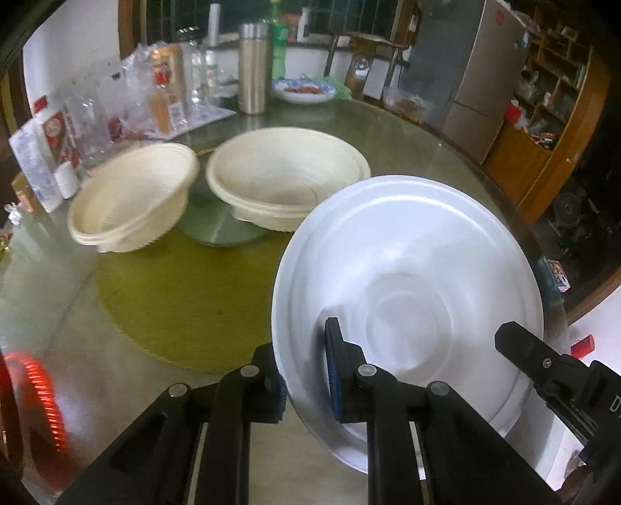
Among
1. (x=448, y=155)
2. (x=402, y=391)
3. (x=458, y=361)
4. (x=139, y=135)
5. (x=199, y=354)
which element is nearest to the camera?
(x=402, y=391)

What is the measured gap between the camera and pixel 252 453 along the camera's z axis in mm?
126

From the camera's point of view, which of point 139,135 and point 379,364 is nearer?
point 379,364

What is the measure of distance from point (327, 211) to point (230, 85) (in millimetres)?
587

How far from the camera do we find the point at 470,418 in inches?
1.83

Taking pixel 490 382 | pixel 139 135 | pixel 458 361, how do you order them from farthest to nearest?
1. pixel 139 135
2. pixel 458 361
3. pixel 490 382

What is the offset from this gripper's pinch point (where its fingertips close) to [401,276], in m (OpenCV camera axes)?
(0.060, -0.026, 0.016)

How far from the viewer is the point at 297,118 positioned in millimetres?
392

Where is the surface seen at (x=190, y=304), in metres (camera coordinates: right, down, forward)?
(-0.091, 0.032, 0.167)

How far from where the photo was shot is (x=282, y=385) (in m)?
0.074

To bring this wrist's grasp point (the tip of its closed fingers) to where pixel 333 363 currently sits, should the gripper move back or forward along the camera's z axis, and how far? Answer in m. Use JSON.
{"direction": "back", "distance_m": 0.049}

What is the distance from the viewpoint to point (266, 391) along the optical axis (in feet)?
0.239

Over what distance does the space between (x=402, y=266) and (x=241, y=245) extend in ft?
0.438

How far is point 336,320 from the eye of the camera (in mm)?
111

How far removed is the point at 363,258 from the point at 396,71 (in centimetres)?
180.1

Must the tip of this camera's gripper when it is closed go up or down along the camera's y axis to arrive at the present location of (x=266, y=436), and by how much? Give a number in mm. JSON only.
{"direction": "down", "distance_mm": 88}

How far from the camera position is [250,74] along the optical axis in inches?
12.46

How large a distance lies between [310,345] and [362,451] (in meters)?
0.052

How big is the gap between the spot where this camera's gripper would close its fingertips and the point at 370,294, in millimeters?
42

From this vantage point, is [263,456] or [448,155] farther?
[448,155]

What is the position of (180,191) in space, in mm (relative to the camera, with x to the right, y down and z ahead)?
(-99, -56, 161)

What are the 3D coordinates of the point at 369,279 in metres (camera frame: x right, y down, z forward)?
(0.037, 0.010, 0.142)

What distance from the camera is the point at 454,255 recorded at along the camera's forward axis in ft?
0.442

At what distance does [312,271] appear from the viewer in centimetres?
10.8

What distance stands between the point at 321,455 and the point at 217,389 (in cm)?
12.3

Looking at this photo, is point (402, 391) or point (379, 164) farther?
point (379, 164)

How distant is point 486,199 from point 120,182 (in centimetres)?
56.1
